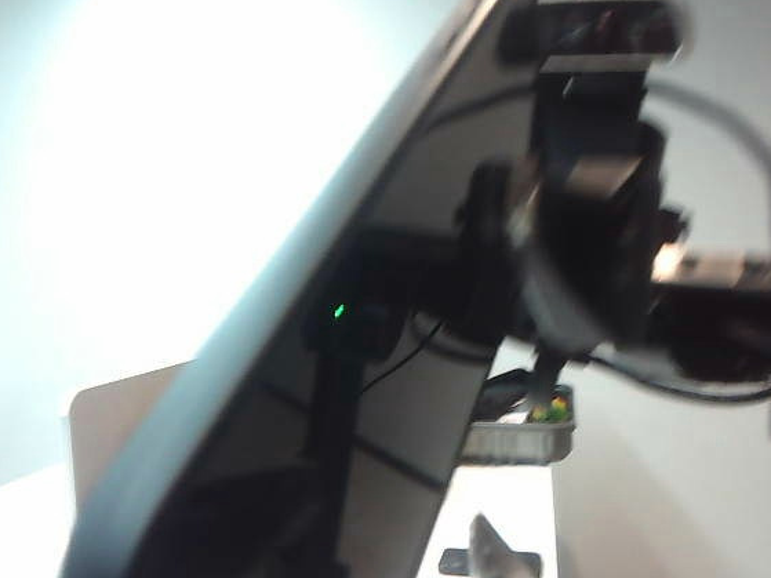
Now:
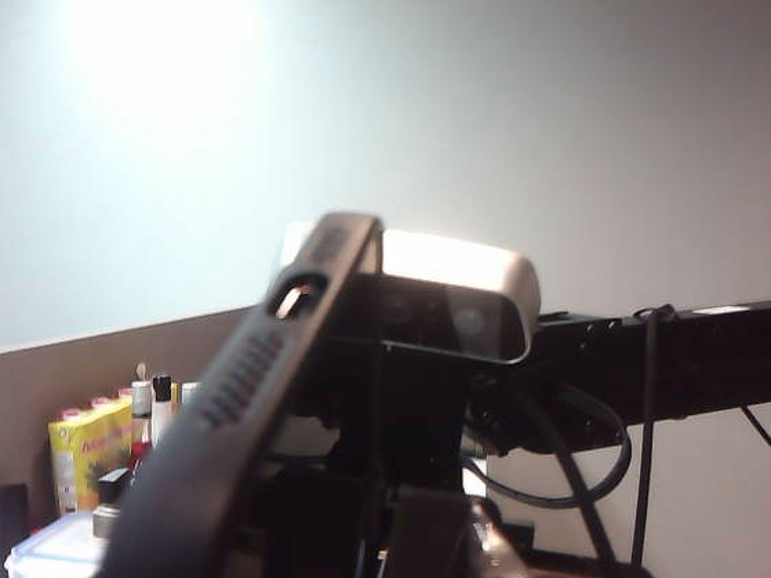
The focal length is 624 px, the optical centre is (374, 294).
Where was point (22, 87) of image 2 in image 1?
[80, 138]
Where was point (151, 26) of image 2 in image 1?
[195, 71]
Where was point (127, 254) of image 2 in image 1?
[185, 287]
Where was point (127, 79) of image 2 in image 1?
[176, 122]
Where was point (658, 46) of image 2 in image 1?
[691, 46]
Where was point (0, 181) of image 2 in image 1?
[65, 227]
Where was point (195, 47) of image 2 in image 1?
[238, 87]
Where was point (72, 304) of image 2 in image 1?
[136, 338]
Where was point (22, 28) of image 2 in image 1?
[77, 82]
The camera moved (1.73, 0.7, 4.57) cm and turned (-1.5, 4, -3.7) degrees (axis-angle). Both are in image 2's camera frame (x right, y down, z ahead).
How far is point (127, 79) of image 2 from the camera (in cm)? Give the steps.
Same point in image 1: (176, 122)
Lens distortion: small
With the camera's turn undone = (176, 122) rotated by (1.5, -4, 3.7) degrees = (138, 85)
Parallax in x = 138 - 127 = 11 px
Pixels from centre = 138 - 374 = -236 px
Depth = (focal length * move right - pixels from centre * move ahead) / parallax = (624 * 1.73 - (-236) * 4.57) / 11 = (1079.52 - (-1078.52)) / 11 = 2158.04 / 11 = 196.2 cm
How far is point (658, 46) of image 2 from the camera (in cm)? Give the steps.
Same point in image 1: (691, 46)
Lens distortion: small
With the camera's turn undone = (691, 46) rotated by (1.5, -4, 3.7) degrees = (656, 55)
Parallax in y = 55 - 46 = 9 px, too small to triangulate
Depth by eye ≈ 166.2 cm
